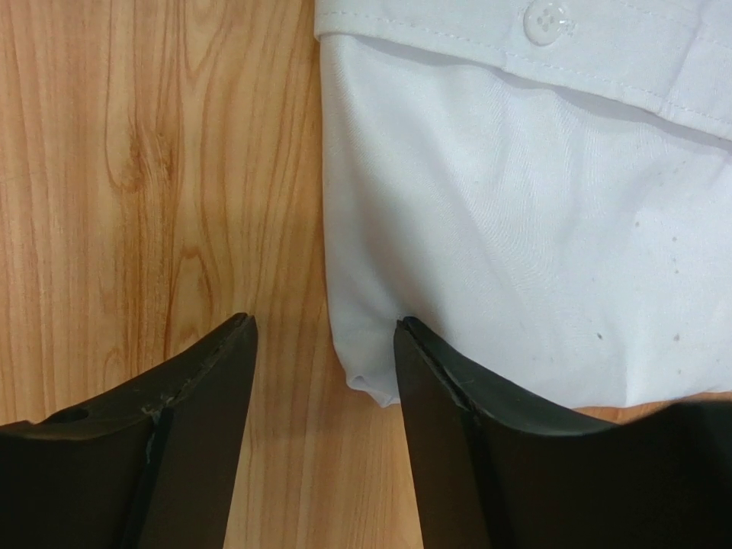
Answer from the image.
**What depth would a depth sensor at the camera report for pixel column 654, row 231? No need to be exact. Tell me briefly.**
Its depth is about 182 millimeters.

**How far does pixel column 507, row 433 sit from pixel column 509, row 286? No need to be exact. Tell me briefly.**
approx 100 millimeters

**What's the distance from my viewpoint to pixel column 509, row 286? No need to be exact. Tell me briefly.**
It's about 158 millimeters away.

**Out of pixel column 383, row 380 and pixel column 507, row 433, which is closer in? Tell me briefly.**
Should be pixel column 507, row 433.

**In the actual world, pixel column 383, row 380 is how far from pixel column 654, row 231? No need to be exact. Tell me briefly.**
Roughly 109 millimeters in a straight line.

**How far does pixel column 109, row 308 lie from the point of view of this shot? No need to be exact. Tell me briefly.**
Pixel column 109, row 308 sits about 133 millimeters away.

**Estimate how far from the lens pixel column 316, row 451 is. No need to be exact. Tell me briefly.**
That's 172 millimeters.

**Camera distance of pixel column 372, row 522? No need to be exact. Tell me briefly.**
Its depth is about 192 millimeters.

